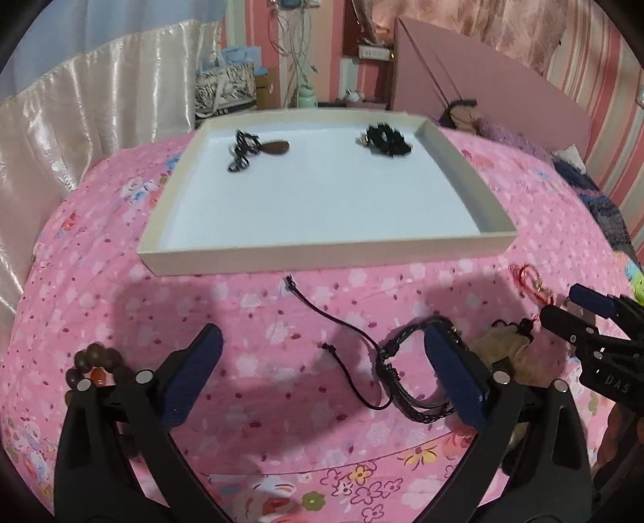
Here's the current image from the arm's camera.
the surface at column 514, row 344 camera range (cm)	13.3
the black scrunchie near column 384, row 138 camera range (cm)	29.9
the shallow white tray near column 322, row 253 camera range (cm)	17.5
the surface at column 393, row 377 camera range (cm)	13.8
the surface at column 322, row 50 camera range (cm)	86.9
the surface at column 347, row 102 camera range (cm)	104.1
